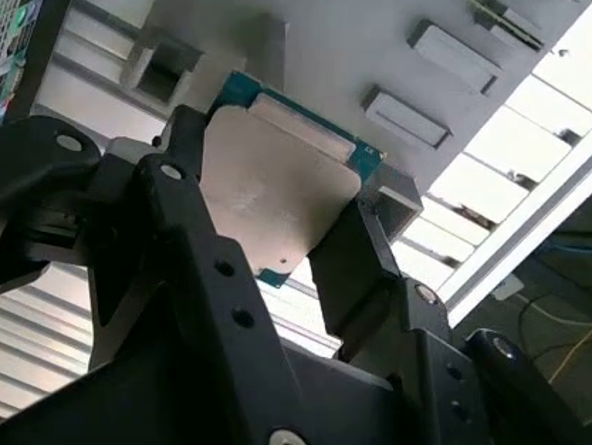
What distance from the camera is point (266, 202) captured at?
147 mm

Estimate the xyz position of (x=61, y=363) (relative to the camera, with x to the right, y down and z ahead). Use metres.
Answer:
(-0.215, 0.129, 0.498)

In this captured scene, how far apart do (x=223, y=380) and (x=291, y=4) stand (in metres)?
0.301

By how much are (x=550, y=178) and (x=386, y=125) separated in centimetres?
13.0

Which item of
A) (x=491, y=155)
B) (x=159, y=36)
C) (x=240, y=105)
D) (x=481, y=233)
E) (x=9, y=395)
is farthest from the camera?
(x=9, y=395)

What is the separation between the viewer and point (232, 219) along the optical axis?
149mm

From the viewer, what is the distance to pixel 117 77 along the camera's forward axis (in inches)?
13.95

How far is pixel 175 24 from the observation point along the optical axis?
333 mm

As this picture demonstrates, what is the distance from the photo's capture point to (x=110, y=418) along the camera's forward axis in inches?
2.49

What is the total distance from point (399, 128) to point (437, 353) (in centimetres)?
27.6

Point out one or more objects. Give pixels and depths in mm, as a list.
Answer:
- fixture plate (349, 9): 333 mm
- cpu (277, 189): 145 mm

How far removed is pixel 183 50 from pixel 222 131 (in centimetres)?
22.0

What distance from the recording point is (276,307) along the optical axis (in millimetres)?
463

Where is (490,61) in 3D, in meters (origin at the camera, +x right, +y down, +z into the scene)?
(0.114, -0.095, 0.343)

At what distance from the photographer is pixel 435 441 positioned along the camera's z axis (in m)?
0.079

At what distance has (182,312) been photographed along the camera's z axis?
0.261 ft

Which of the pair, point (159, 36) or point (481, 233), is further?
point (481, 233)
